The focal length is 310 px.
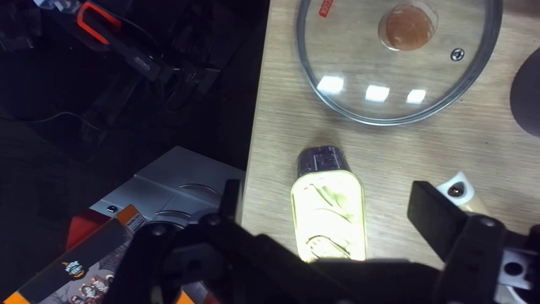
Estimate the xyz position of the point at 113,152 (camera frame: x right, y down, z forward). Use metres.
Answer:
(-0.616, -0.005, 1.214)

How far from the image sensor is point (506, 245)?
0.363 ft

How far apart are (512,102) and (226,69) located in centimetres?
90.2

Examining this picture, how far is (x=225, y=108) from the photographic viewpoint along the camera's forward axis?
111.2 cm

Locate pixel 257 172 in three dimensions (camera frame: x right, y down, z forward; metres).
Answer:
(-0.015, 0.020, 0.338)

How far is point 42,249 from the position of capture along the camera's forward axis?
54.79 inches

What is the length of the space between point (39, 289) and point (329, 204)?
64.9cm

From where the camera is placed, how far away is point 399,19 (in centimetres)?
22.9

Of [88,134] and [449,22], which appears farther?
[88,134]

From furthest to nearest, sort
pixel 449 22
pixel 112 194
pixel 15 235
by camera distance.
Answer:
pixel 15 235, pixel 112 194, pixel 449 22

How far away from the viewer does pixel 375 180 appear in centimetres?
32.9

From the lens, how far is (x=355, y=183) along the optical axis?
0.247 m

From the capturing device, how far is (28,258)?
55.63 inches

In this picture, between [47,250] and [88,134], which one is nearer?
[88,134]

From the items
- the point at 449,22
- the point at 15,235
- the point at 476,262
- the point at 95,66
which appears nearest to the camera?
the point at 476,262

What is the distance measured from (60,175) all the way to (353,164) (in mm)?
1343

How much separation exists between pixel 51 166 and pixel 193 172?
0.700m

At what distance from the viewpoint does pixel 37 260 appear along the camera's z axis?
1413 millimetres

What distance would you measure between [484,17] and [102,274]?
0.682m

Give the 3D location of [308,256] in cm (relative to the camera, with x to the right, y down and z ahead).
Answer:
(3.4, 9.3, 27.9)

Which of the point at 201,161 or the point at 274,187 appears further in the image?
the point at 201,161

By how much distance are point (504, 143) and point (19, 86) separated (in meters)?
0.523

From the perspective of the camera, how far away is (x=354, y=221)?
0.259 metres
